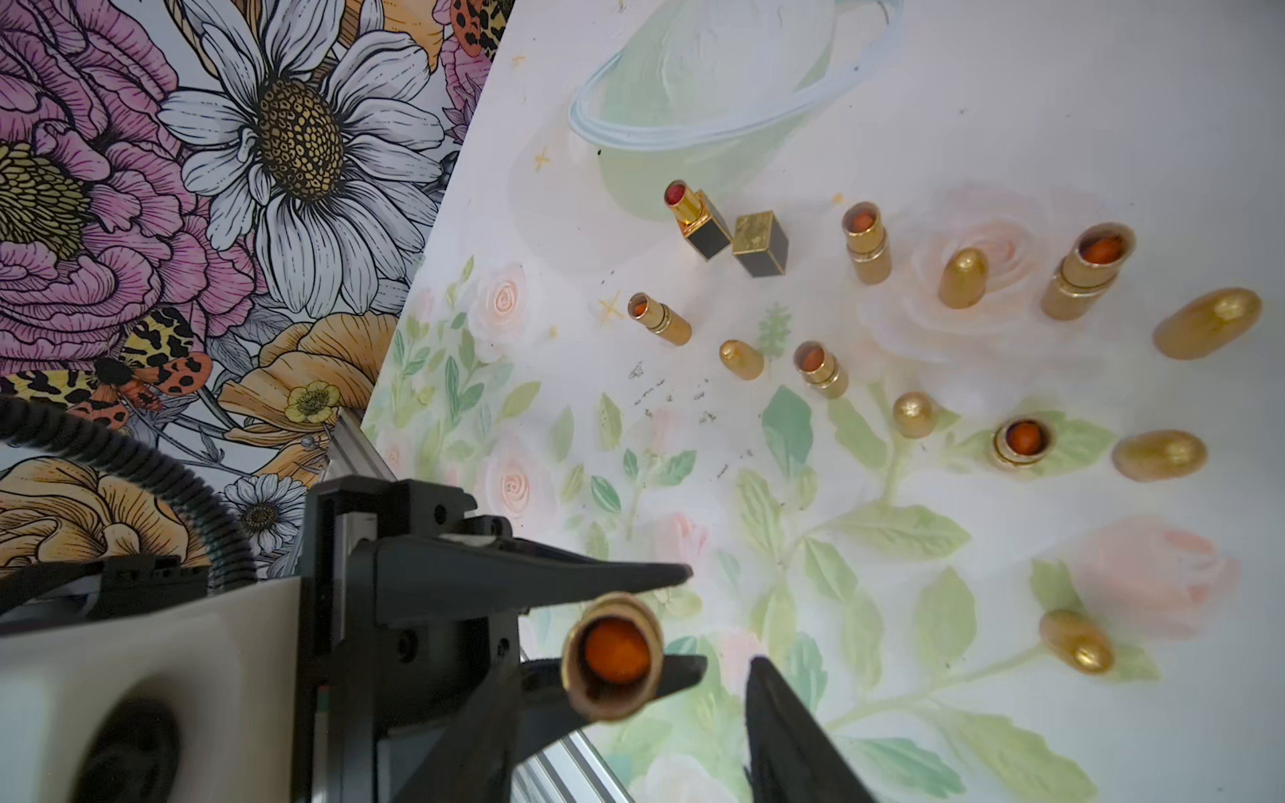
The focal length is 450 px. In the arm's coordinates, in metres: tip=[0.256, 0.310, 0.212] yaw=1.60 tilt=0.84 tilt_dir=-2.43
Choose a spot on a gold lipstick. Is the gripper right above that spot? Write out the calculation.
Gold lipstick: pixel (617, 650)
Spot straight below the gripper: (835, 562)
Gap right in the picture ~ 0.007 m (measured in the arm's xy plane; from this camera angle, the point appears left of the landing spot)
Gap up in the picture ~ 0.010 m (measured in the arm's xy plane; from this camera angle, the point appears below the landing spot)
Picture right, in the arm's axes = (cos(yaw), sin(yaw)) = (cos(1.60), sin(1.60)) = (-0.029, 1.000)
Picture up, in the arm's axes = (-sin(yaw), cos(yaw)) = (-1.000, -0.029)
Move = gap right * picture right + gap up * picture up = 0.007 * (-0.029, 1.000) + 0.010 * (-1.000, -0.029) = (-0.010, 0.007) m
Target = tip + move = (0.256, 0.310) + (-0.010, 0.007) = (0.246, 0.317) m
Distance to move = sqrt((-0.010)**2 + 0.007**2) = 0.012 m
Lined up (within 0.02 m)? 0.012 < 0.02, so yes
